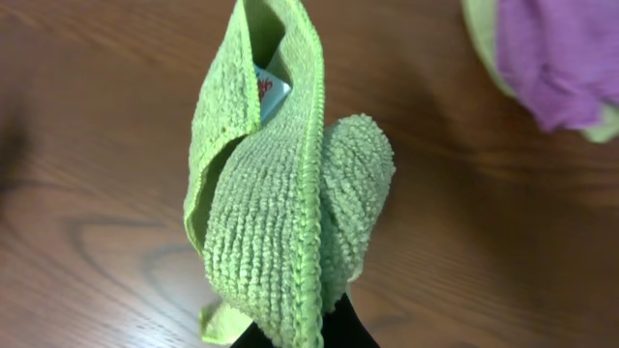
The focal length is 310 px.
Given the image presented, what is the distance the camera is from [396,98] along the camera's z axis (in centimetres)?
38.5

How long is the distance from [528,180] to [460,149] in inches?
3.18

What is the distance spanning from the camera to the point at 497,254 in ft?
1.081

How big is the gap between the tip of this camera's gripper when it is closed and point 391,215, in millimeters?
267

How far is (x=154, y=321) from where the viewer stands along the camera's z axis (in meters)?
0.320

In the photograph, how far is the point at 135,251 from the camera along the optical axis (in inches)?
13.40

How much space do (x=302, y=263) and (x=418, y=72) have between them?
386 millimetres

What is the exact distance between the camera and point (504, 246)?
1.088 feet

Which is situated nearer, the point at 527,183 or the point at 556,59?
the point at 556,59

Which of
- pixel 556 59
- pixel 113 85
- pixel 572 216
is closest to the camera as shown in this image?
pixel 556 59

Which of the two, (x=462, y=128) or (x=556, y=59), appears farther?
(x=462, y=128)

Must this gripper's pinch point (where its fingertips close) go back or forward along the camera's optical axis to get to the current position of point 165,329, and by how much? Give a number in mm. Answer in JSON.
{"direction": "forward", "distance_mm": 223}

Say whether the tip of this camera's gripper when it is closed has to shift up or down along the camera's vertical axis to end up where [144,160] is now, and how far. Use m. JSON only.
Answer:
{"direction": "up", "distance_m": 0.049}

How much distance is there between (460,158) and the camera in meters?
0.361

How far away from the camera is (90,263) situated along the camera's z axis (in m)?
0.339

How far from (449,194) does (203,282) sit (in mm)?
284

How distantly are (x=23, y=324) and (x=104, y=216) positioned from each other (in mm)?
129

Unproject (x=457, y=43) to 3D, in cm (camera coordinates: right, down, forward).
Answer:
(19.7, -16.7, 40.5)

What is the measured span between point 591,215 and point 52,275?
0.588m

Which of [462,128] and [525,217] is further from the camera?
[462,128]

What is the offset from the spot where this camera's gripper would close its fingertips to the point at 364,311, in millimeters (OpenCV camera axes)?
(59, 107, 223)

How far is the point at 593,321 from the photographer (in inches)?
12.17

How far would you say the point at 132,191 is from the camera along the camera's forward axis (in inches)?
14.17

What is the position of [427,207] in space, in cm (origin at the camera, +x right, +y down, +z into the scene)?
(13.4, 3.8, 34.6)

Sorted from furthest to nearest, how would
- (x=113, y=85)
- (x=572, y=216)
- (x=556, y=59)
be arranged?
(x=113, y=85), (x=572, y=216), (x=556, y=59)

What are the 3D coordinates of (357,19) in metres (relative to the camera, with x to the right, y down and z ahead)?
(0.068, -0.205, 0.420)

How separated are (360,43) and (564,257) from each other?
0.337 m
